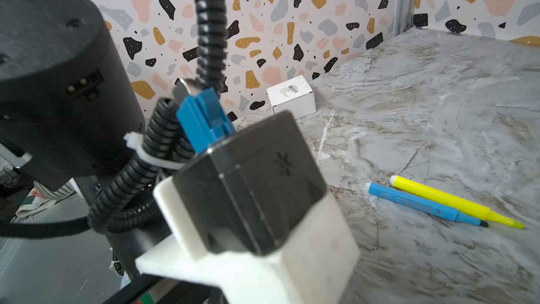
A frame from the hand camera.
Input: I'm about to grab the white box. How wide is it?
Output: about 91 millimeters
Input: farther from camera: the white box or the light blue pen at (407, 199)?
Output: the white box
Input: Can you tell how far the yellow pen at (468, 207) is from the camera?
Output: about 244 millimeters
